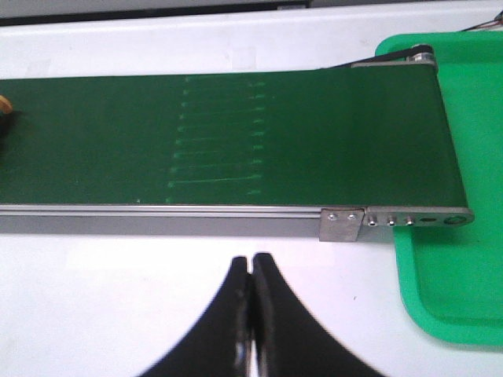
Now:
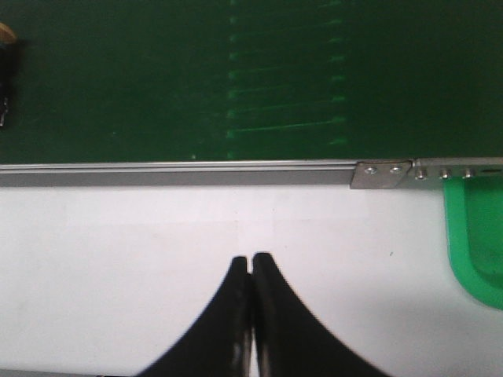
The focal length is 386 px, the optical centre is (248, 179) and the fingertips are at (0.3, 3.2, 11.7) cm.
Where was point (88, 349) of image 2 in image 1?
out of view
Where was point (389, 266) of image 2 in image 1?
[353, 309]
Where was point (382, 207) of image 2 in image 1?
[345, 257]
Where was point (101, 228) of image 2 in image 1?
[96, 272]
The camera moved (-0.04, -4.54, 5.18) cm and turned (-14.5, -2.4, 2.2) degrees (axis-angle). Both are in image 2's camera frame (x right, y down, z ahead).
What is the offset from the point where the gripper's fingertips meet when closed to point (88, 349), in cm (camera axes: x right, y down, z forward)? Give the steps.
In image 1: out of view, so can't triangulate
Estimated depth ≈ 31.3 cm
Right of the camera ≈ -12.9 cm
Down from the camera ≈ 13.6 cm
Offset = (right, down, depth) - fingertips = (-12.9, 13.6, 31.3) - (0.3, 3.2, 11.7) = (-13.2, 10.4, 19.6) cm
Between the fingers? no
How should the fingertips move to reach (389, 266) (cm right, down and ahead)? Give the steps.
In image 1: (353, 309)
Lens distortion: small
Without the rotation = (353, 309) rotated by (14.5, 2.4, -2.2) degrees = (368, 203)
Disparity in y = 203 - 266 = -63 px
Pixels from centre = 203 - 179 = 24 px
Depth = (focal length * move down - pixels from centre * move ahead) / disparity = (386 * (-4.54) - 24 * 5.18) / (-63) = (-1752.44 - 124.32) / (-63) = -1876.76 / (-63) = 29.8 cm
Right of the camera = (x - centre x) * depth / focal length = (389 - 248) * 29.8 / 386 = 10.9 cm
Down from the camera = (y - centre y) * depth / focal length = (266 - 179) * 29.8 / 386 = 6.7 cm
Offset = (right, down, depth) - fingertips = (10.9, 6.7, 29.8) - (0.3, 3.2, 11.7) = (10.6, 3.5, 18.1) cm
Between the fingers? no
